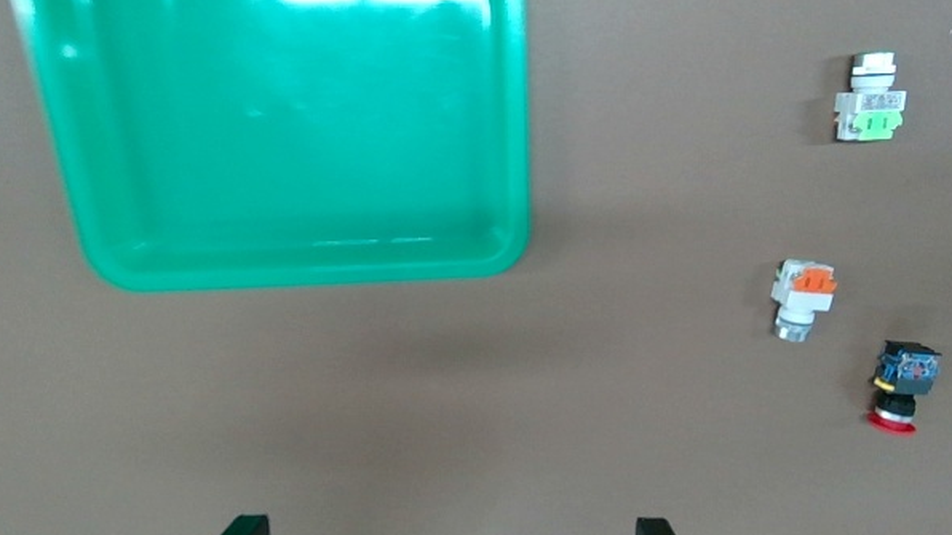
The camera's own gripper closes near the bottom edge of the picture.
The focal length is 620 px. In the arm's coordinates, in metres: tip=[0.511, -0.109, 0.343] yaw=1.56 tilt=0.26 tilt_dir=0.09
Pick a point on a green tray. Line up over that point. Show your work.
Green tray: pixel (283, 98)
Spot straight below the gripper: (467, 226)
Gap right in the picture ≈ -0.131 m
Gap up in the picture ≈ 0.100 m
Picture right, in the arm's axes = (cos(yaw), sin(yaw)) = (cos(1.56), sin(1.56)) = (0.011, 1.000)
Picture up, in the arm's axes = (-sin(yaw), cos(yaw)) = (-1.000, 0.011)
Move = gap right × picture right + gap up × picture up = -0.131 × (0.011, 1.000) + 0.100 × (-1.000, 0.011) = (-0.101, -0.130) m
Target = tip + move = (0.511, -0.109) + (-0.101, -0.130) = (0.410, -0.239) m
Length of the move = √((-0.101)² + (-0.130)²) = 0.165 m
Lined up to begin with (within 0.02 m)? 0.165 ≥ 0.02, so no
